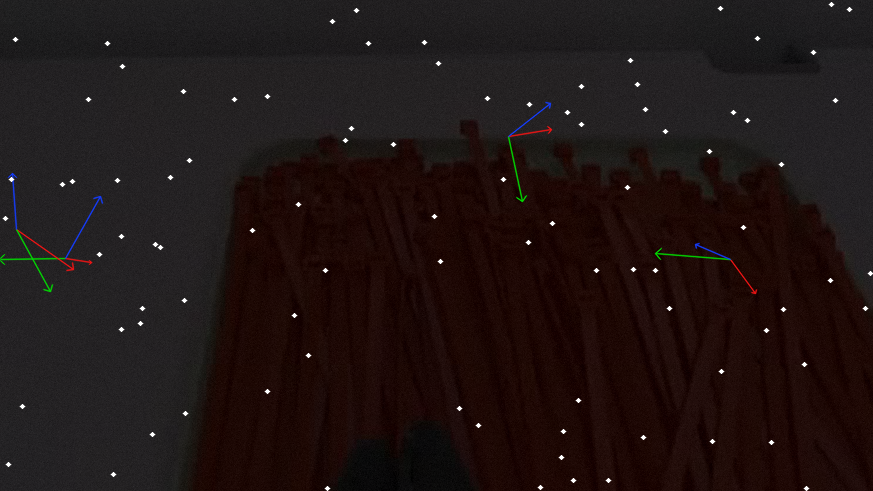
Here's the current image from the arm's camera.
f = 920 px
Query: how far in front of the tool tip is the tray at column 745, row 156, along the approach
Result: 13.4in
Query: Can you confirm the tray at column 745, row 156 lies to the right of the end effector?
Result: yes
